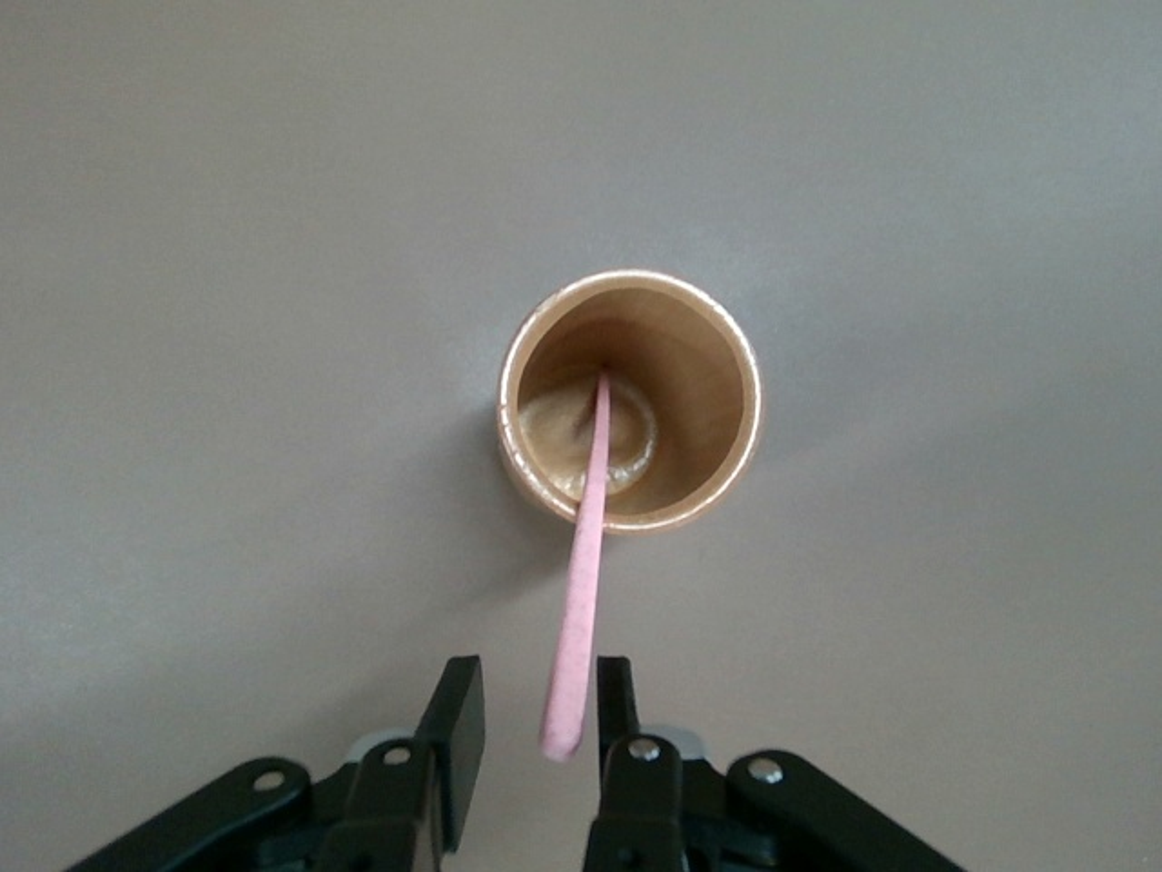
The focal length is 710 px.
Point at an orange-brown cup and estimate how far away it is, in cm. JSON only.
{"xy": [676, 355], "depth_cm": 25.6}
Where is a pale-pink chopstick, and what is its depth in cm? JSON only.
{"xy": [563, 725], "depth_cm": 13.0}
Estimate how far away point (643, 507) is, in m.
0.250
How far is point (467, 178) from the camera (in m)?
0.324
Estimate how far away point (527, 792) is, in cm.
31.2
